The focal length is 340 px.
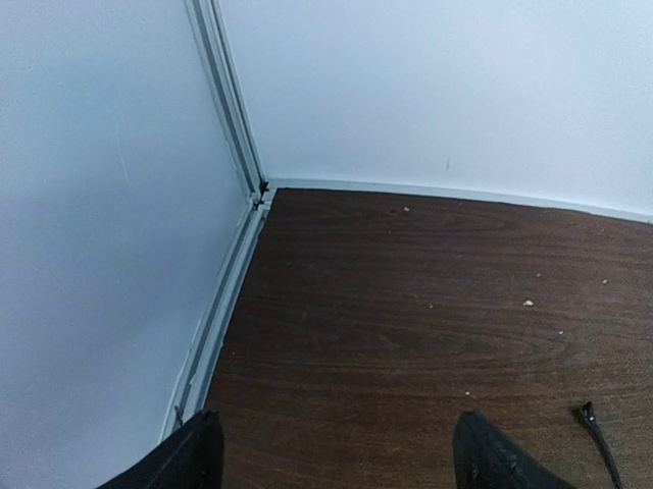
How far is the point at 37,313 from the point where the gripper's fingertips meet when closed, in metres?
0.245

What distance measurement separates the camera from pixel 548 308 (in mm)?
366

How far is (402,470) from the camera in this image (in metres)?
0.279

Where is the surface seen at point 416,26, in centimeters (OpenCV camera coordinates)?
(9.7, -27.0, 33.9)

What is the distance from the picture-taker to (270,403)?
33.2 centimetres

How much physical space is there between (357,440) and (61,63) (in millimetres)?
425

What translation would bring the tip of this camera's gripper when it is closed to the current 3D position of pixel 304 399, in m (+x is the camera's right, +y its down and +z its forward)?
(-0.033, 0.097, 0.239)

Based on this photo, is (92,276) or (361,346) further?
(361,346)

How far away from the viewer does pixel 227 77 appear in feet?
1.384

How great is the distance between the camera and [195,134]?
0.399m

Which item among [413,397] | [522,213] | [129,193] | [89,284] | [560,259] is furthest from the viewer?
[522,213]

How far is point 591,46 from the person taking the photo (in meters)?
0.291

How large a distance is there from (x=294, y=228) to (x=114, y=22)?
34.6 cm

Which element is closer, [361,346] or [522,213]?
[361,346]

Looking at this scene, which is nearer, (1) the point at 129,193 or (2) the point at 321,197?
(1) the point at 129,193

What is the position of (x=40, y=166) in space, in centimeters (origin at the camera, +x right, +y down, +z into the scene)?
(-21.9, -6.5, 18.5)

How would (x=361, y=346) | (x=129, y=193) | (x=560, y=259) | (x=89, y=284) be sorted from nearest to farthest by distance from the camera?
(x=89, y=284) < (x=129, y=193) < (x=361, y=346) < (x=560, y=259)

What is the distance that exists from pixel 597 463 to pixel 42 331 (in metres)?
0.530

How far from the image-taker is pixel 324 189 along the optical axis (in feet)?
1.721

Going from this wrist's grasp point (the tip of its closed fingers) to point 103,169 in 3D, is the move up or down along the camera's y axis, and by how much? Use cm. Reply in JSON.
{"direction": "up", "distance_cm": 12.9}

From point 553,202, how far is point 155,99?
57.7 centimetres

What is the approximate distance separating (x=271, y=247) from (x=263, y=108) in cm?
20.6

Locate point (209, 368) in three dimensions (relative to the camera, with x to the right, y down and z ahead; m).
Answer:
(-0.144, 0.130, 0.361)

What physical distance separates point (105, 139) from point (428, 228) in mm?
401

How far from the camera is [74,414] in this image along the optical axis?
0.215 m

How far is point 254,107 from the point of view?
47.0cm

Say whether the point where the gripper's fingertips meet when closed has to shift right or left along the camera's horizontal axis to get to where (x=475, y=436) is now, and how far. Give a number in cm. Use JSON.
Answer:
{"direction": "right", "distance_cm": 3.6}
